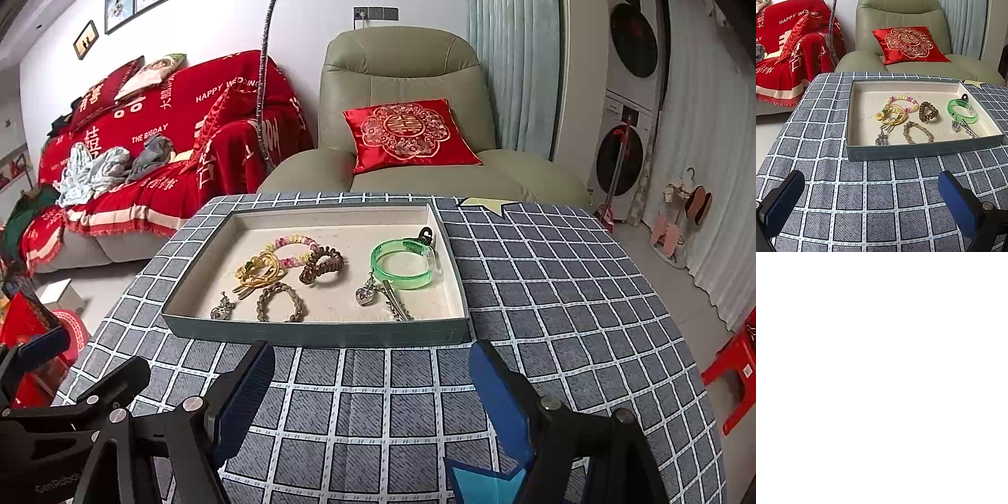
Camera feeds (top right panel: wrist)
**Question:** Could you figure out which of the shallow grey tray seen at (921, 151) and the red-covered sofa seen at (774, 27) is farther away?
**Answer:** the red-covered sofa

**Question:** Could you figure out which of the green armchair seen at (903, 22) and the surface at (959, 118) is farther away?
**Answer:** the green armchair seen at (903, 22)

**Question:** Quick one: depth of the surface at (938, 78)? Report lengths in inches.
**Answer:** around 19.2 in

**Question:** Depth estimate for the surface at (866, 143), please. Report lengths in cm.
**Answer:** around 26.1 cm

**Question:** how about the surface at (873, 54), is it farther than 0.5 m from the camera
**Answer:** yes

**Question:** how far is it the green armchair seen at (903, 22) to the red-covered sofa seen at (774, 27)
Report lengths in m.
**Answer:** around 1.154 m

